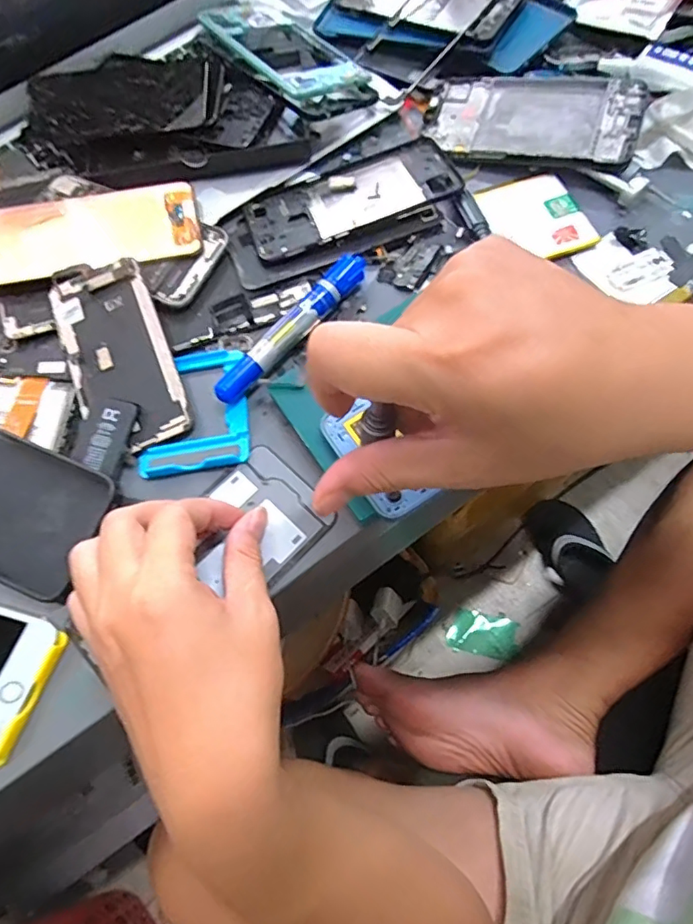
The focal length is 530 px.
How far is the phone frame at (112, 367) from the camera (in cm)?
35.7
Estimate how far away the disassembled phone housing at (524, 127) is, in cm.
39.7
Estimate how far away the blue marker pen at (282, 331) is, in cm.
35.2
